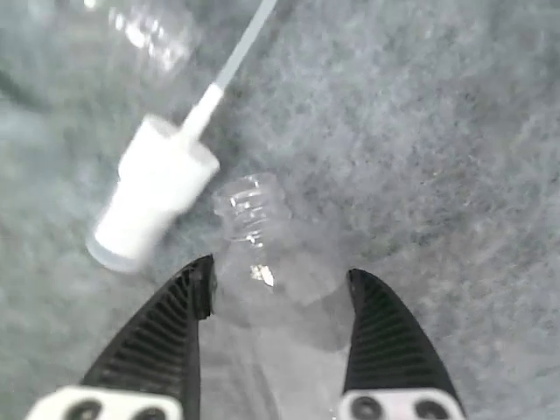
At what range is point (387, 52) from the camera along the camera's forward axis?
11.9 cm

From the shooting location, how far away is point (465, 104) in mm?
126

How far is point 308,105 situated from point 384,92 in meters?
0.024

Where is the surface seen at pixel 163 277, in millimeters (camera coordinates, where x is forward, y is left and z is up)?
(136, 43, -23)

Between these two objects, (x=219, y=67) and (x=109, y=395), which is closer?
(x=109, y=395)

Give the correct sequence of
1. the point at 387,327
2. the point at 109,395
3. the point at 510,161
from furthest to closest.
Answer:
the point at 510,161 > the point at 387,327 > the point at 109,395

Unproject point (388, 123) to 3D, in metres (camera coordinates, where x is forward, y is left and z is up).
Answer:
(0.126, -0.032, 0.028)

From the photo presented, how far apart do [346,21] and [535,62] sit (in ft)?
0.200

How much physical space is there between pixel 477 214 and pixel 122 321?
130mm

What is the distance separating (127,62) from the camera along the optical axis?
0.114 metres

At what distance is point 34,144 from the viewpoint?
0.389ft

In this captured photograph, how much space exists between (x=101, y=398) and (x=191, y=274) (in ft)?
0.168

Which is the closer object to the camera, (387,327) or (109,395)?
(109,395)

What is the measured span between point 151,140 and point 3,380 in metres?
0.113

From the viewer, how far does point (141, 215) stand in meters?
0.111

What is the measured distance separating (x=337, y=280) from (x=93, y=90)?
3.70 inches

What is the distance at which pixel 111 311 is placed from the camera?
0.457ft

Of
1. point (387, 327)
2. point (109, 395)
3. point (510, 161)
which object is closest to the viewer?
point (109, 395)

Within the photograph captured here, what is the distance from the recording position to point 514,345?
0.157 metres

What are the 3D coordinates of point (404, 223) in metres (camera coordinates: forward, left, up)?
(0.138, -0.041, -0.004)

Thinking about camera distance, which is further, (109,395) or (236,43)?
(236,43)

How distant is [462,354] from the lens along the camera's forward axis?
6.16 inches

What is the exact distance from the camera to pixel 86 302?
0.449 ft
